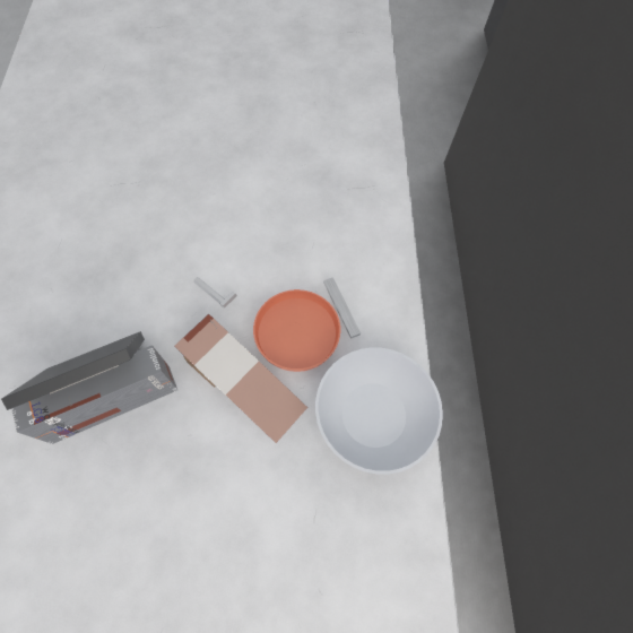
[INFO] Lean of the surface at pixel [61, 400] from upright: 90 deg
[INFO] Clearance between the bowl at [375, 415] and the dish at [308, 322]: 21 mm
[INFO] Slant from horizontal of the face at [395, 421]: 1 deg
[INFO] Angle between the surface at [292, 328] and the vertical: 90 deg
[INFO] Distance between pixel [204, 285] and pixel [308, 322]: 134 mm
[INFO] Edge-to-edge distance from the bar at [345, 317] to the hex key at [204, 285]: 107 mm
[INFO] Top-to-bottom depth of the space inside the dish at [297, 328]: 13 mm
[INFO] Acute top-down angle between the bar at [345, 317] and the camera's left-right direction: 67 deg
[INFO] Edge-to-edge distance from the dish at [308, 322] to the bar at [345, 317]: 8 mm
